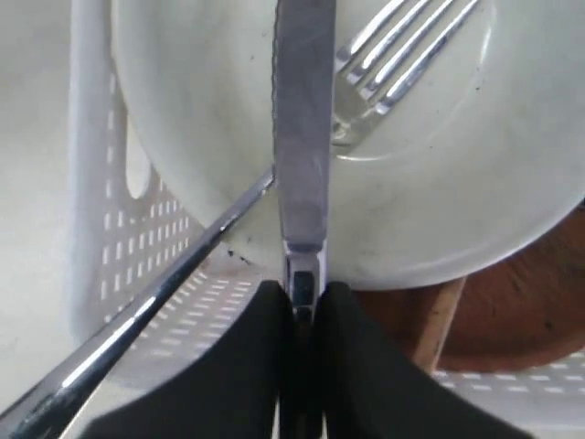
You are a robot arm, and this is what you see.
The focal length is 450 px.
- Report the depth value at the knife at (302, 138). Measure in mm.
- 88 millimeters.
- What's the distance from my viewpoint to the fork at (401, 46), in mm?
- 145 millimeters.
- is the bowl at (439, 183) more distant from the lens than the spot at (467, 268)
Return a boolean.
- True
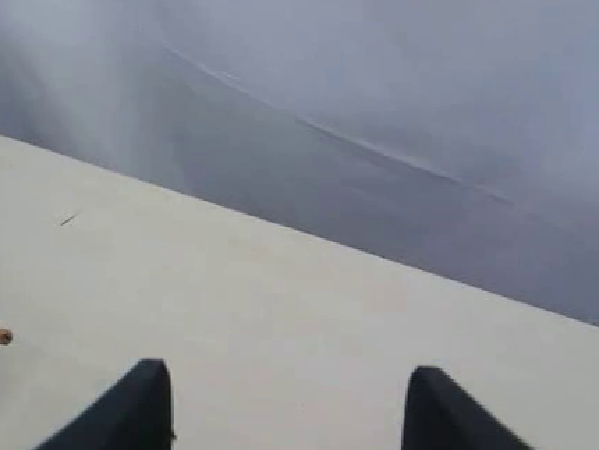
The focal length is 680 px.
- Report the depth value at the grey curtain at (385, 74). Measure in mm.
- 798 millimeters.
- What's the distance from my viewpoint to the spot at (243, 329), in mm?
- 502 millimeters.
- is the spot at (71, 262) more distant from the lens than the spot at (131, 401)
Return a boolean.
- True
